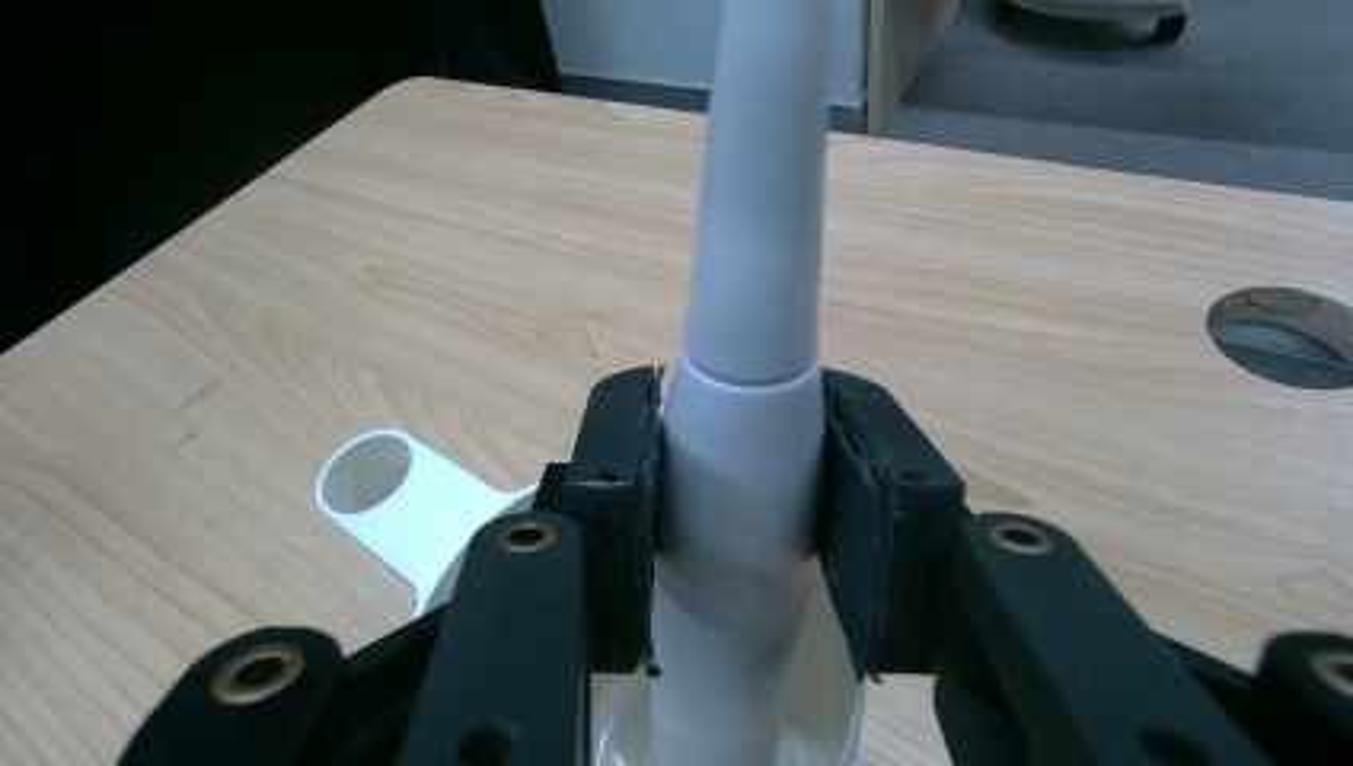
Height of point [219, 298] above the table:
0.0 inches
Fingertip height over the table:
4.6 inches
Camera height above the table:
8.1 inches
